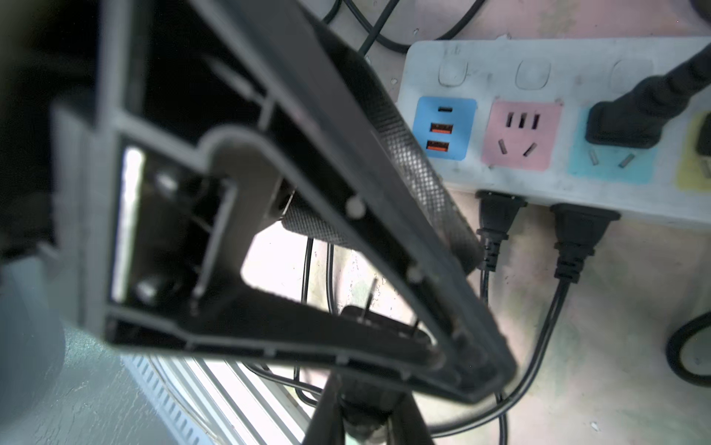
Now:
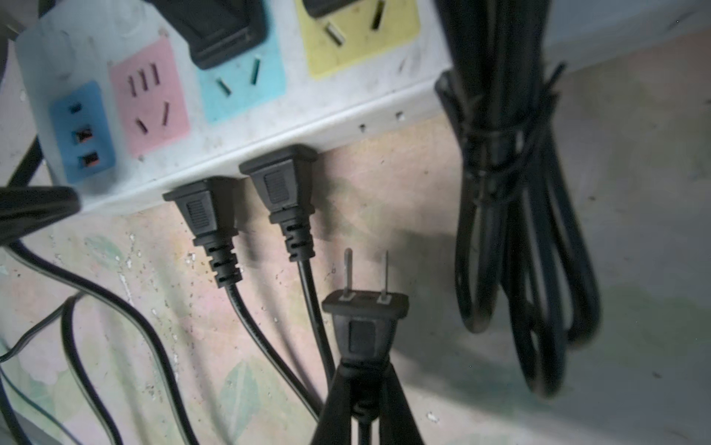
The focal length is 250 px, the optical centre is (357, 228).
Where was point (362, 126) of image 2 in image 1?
[669, 222]
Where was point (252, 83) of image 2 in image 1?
[620, 166]
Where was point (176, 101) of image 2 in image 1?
[545, 147]
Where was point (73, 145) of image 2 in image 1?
[429, 131]
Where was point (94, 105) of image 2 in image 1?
[465, 115]
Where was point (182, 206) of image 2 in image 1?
[487, 206]
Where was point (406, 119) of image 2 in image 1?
[691, 227]
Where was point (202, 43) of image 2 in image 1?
[609, 132]
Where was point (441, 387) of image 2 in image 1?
[616, 408]
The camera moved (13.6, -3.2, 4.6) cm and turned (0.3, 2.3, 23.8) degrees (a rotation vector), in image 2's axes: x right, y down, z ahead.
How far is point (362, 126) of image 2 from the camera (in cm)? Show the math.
Match in image 1: (669, 222)
Lens distortion: small
Without the rotation = (669, 222) rotated by (-0.3, -2.3, -23.8) degrees = (618, 106)
Disparity in x = 618 − 362 = 256 px
Pixels from centre = 618 − 357 = 261 px
Depth = (focal length × move right − pixels from centre × move ahead) / disparity = (250 × 13.6 − 261 × 4.6) / 256 = (3400 − 1200.6) / 256 = 2199.4 / 256 = 8.6 cm
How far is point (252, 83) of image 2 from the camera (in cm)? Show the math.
Match in image 1: (620, 166)
Lens distortion: small, but non-square pixels can throw off triangulation
Estimated depth ≈ 8.3 cm
